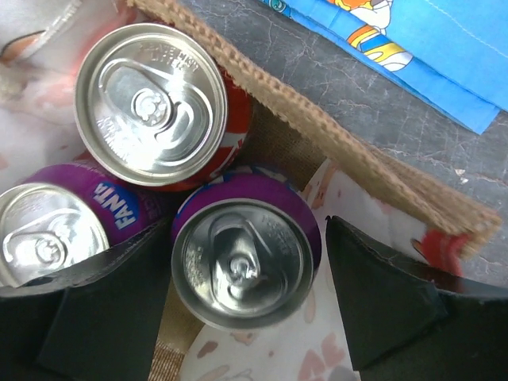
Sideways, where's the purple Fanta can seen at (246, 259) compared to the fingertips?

0.1 centimetres left

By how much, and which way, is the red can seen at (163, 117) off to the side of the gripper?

2.9 centimetres left

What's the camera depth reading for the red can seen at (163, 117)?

10.4 centimetres

